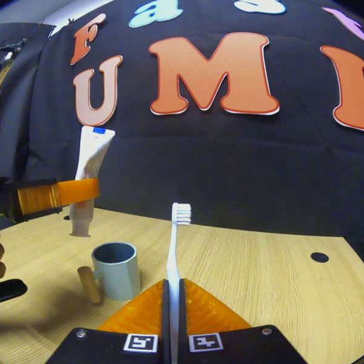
Q1. Guess how far pixel 273,131 is from the lens. A rough figure will do.
A1. 44 centimeters.

Q2. Guess how far pixel 214,104 is from the lens. A rough figure will do.
A2. 48 centimeters.

Q3. Guess how far pixel 124,275 is from the lens. A rough figure will do.
A3. 24 centimeters.

Q4. Guess how far pixel 329,243 is from the lens. A rough figure will do.
A4. 41 centimeters.

Q5. Guess how far pixel 258,309 is from the lens. A rough figure will do.
A5. 23 centimeters.

Q6. Guess how far pixel 35,285 is from the lens. A rough figure will do.
A6. 24 centimeters.

Q7. What's the depth to pixel 242,299? A rough figure will do.
A7. 26 centimeters.

Q8. What's the 3D distance pixel 242,299 to pixel 35,285? A rough figure will do.
A8. 38 centimeters.

